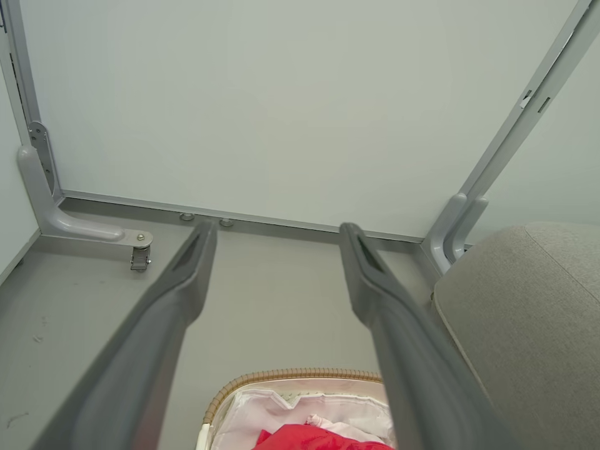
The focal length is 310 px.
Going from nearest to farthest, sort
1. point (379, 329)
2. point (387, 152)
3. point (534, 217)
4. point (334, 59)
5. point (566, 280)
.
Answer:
point (379, 329), point (566, 280), point (334, 59), point (387, 152), point (534, 217)

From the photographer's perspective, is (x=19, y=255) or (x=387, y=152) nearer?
(x=19, y=255)

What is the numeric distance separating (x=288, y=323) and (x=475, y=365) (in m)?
0.365

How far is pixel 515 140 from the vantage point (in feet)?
2.564

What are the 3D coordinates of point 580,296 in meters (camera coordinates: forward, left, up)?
(0.446, -0.398, -0.101)

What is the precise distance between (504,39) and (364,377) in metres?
0.697

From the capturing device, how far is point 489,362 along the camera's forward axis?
52.7 centimetres

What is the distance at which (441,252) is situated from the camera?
91.1cm

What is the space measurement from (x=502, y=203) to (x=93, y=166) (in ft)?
3.548

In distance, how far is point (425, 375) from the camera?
6.7cm

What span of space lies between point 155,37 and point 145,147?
22.7 centimetres

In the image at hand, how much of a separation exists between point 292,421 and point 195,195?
1.816 feet

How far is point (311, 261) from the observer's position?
0.881 m

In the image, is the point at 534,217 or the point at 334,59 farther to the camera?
the point at 534,217

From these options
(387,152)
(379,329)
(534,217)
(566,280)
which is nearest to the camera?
(379,329)

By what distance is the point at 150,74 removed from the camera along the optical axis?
1.910ft

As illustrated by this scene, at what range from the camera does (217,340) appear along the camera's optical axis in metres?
0.603

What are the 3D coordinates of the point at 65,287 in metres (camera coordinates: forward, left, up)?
(0.595, 0.503, -0.133)

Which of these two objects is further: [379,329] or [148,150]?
[148,150]

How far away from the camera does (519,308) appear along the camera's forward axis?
504 mm

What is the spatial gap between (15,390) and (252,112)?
0.668 m

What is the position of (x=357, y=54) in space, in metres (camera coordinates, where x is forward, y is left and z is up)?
(0.617, -0.111, 0.335)

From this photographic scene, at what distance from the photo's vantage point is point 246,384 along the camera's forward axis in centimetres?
41.0
